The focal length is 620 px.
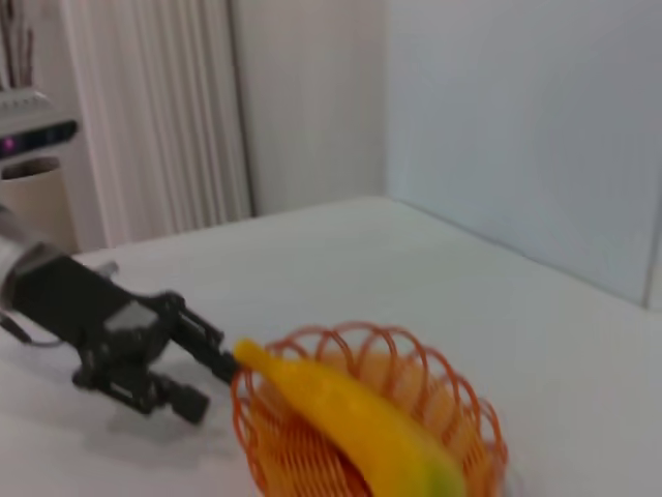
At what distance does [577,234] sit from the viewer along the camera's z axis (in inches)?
21.59

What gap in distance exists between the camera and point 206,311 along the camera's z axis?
0.55 meters

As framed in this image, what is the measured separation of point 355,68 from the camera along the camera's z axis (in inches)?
39.91

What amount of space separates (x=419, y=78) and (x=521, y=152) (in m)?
0.18

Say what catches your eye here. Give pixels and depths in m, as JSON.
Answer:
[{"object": "banana", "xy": [347, 425], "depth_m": 0.305}, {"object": "curtain", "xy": [156, 115], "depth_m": 1.538}, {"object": "basket", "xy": [455, 398], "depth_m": 0.349}]

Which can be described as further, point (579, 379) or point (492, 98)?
point (492, 98)

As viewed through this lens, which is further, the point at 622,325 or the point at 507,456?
the point at 622,325

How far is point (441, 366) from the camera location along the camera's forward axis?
43.8 centimetres

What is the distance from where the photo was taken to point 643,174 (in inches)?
18.83

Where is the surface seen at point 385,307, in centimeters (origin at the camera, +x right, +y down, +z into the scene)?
(4.0, 4.8, 53.0)

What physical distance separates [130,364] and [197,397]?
0.04m

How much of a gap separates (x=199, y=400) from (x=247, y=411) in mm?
30

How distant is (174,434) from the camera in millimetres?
390

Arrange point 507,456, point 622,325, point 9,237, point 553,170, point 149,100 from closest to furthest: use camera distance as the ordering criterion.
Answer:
1. point 507,456
2. point 9,237
3. point 622,325
4. point 553,170
5. point 149,100

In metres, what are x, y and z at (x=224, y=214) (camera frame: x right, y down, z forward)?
(-0.311, -0.096, 1.727)

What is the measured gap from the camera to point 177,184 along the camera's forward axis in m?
1.63

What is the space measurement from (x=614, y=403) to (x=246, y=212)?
4.732 feet

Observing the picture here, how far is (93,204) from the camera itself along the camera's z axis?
1.68m
